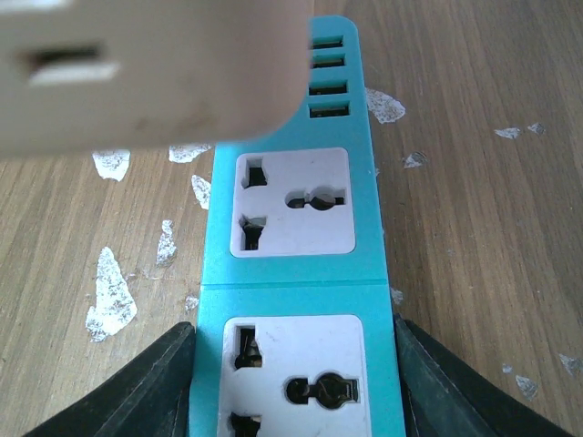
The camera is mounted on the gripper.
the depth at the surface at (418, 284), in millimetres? Approximately 118 mm.
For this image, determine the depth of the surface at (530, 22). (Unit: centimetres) Approximately 16.3 cm.
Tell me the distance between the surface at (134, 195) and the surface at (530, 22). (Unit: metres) Approximately 0.194 m.
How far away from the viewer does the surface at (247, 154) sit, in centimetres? Approximately 10.8 cm.
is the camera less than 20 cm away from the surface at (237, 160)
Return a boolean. True
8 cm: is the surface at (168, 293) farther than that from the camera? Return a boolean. True
